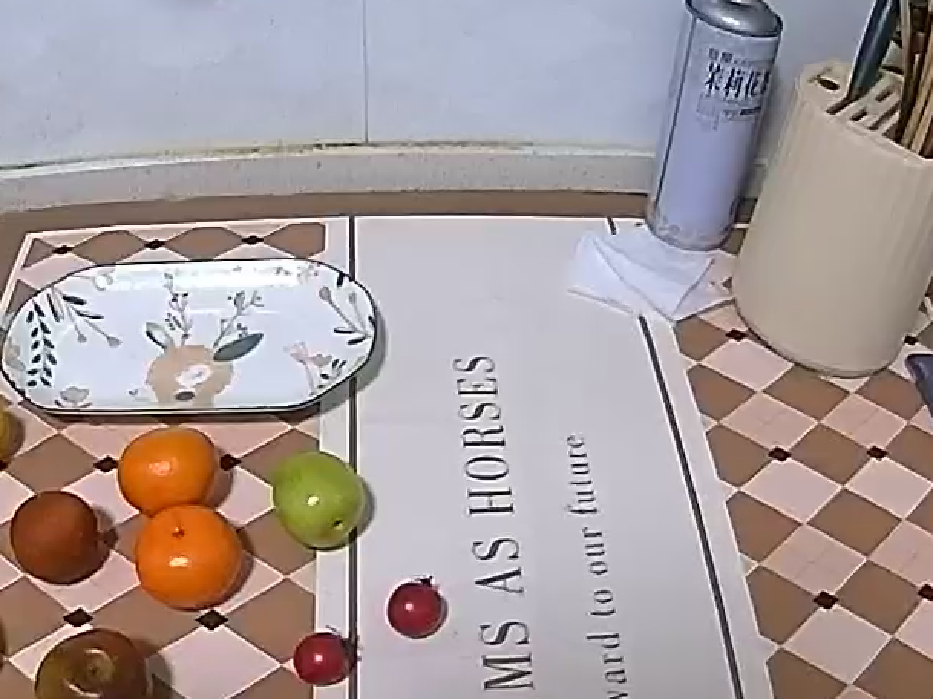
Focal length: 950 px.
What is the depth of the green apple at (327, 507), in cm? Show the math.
True size ≈ 6.1 cm
Endpoints: (283, 462), (354, 534)
Size in pixels = √((354 - 283)² + (534 - 462)²) = 101 px
Distance = focal length · true size / size in pixels = 950 · 6.1 / 101 = 57.4 cm
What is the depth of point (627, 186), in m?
0.812
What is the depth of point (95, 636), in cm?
49.3
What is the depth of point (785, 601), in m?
0.549
